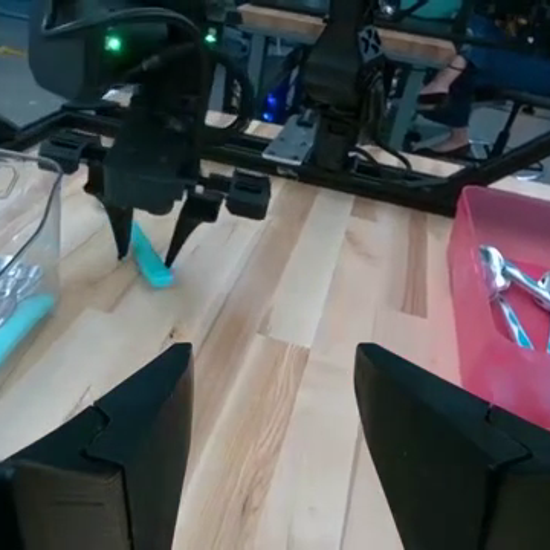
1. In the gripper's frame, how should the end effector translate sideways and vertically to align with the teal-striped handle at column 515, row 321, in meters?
right by 0.236 m, then down by 0.124 m
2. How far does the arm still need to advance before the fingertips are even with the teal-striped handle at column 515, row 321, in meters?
about 0.292 m
